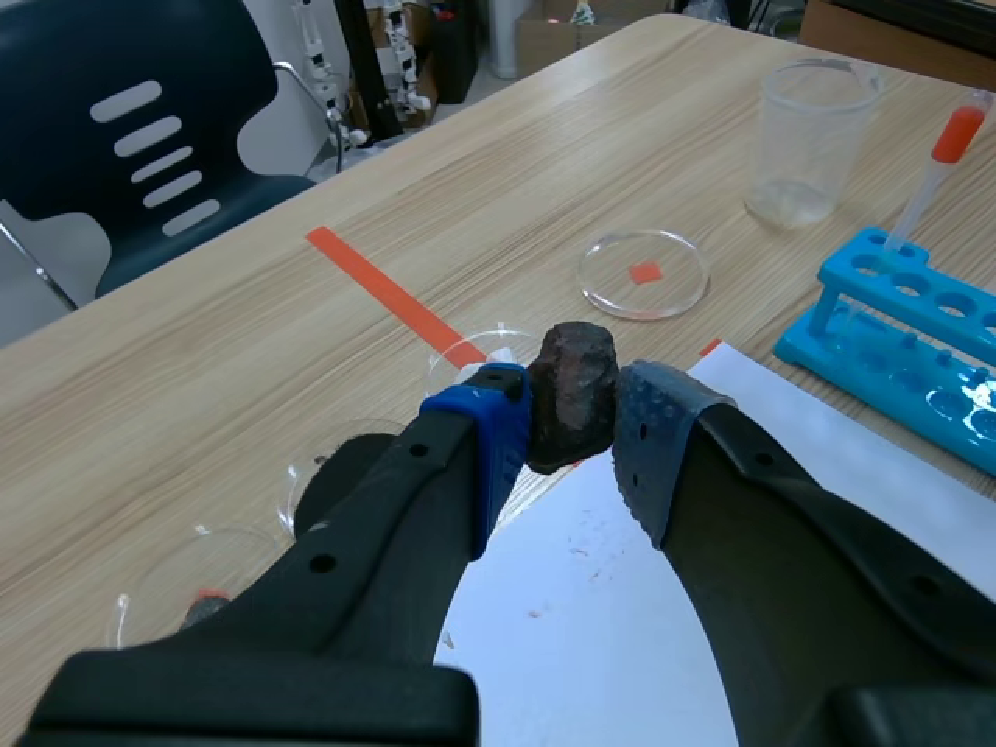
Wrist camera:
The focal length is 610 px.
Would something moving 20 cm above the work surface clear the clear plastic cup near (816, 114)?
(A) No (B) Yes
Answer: (B)
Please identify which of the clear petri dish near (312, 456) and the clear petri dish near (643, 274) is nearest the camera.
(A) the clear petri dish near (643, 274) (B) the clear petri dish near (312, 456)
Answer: (B)
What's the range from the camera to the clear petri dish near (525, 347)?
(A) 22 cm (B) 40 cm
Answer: (B)
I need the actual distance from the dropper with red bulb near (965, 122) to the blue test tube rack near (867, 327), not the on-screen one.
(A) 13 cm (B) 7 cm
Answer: (A)
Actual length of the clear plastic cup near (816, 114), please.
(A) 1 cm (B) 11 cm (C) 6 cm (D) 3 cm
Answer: (B)
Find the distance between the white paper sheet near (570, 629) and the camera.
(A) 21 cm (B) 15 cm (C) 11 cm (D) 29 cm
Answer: (D)
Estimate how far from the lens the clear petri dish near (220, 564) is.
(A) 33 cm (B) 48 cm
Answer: (A)
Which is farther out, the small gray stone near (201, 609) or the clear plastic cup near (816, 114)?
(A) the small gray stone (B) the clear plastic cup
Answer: (B)
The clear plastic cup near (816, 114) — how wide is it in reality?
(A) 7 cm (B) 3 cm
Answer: (A)
